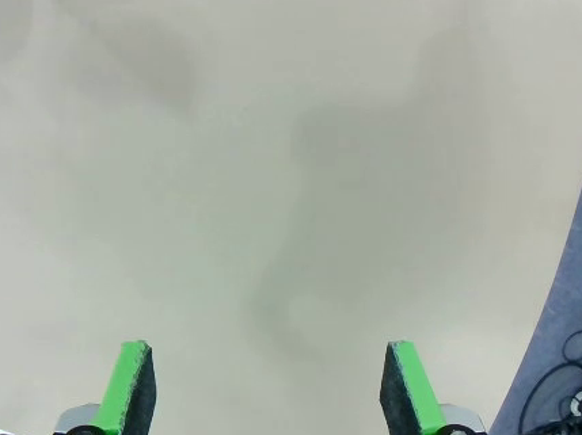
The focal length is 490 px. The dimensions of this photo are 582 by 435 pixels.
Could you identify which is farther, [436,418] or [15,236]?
[15,236]

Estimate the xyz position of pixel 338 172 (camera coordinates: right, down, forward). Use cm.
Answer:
(3.1, -2.9, 31.4)

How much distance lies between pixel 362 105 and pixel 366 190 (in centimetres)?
5.6

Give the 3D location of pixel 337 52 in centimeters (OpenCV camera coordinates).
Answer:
(3.0, -10.6, 30.1)

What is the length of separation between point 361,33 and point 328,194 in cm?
10.8

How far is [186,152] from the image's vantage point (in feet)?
1.00

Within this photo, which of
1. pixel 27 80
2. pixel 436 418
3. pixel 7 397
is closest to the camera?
pixel 436 418

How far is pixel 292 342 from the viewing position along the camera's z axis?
33.1 centimetres

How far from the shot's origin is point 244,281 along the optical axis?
12.64 inches

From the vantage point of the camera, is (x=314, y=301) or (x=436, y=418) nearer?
(x=436, y=418)

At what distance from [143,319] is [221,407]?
8.7cm

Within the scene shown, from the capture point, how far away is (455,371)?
13.59 inches

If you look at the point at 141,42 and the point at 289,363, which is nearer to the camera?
the point at 141,42

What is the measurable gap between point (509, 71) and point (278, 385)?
0.912ft

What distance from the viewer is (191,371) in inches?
12.97

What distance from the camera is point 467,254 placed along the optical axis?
330 mm

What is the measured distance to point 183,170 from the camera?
30.6 cm

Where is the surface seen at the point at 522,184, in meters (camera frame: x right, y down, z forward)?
(0.167, -0.025, 0.326)

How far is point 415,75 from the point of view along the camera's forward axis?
1.008ft

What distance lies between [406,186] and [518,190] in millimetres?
87

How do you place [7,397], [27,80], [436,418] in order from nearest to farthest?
[436,418] → [27,80] → [7,397]

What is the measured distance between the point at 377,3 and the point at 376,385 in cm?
26.8

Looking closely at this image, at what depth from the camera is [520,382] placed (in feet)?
4.17
